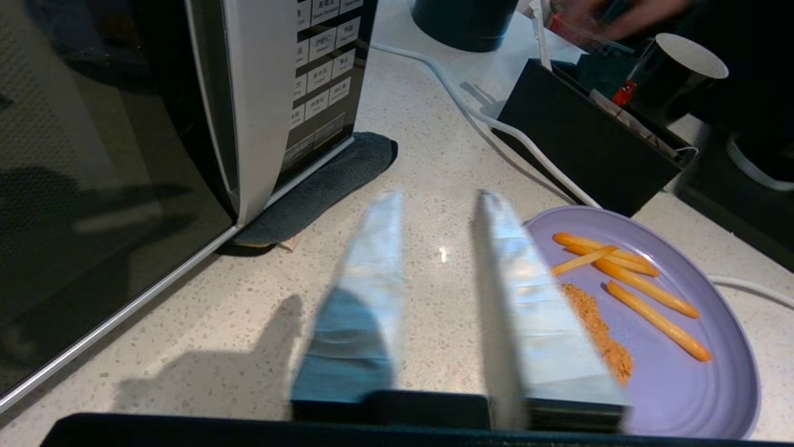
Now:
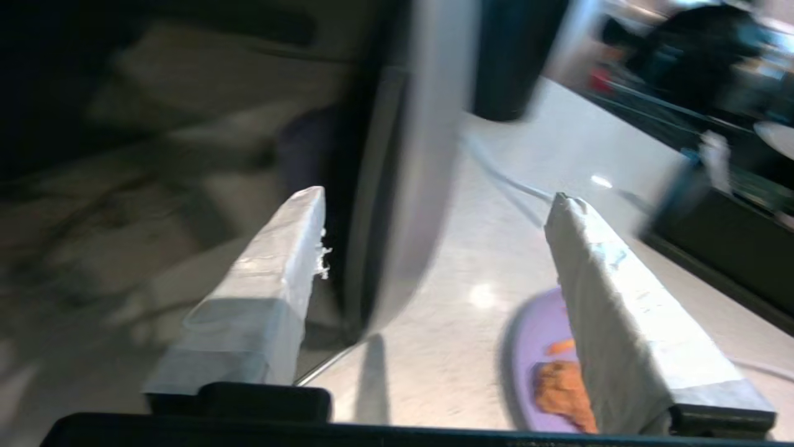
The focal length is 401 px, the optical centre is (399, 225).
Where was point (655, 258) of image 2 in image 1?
hidden
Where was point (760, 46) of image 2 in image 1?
out of view
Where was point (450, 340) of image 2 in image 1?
[434, 272]
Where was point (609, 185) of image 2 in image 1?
hidden
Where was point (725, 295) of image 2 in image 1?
[699, 221]
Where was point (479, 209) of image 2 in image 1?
[454, 137]
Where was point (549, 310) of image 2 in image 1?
[538, 236]
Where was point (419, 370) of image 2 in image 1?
[403, 305]
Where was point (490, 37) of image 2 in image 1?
out of view
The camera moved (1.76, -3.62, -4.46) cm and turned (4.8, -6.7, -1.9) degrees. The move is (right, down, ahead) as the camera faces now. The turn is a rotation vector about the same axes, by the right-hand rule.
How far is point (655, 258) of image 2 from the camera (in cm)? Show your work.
Same point in image 1: hidden, so can't triangulate
Depth ≈ 46.0 cm
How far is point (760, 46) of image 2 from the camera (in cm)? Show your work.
Same point in image 1: out of view, so can't triangulate
Depth ≈ 96.2 cm
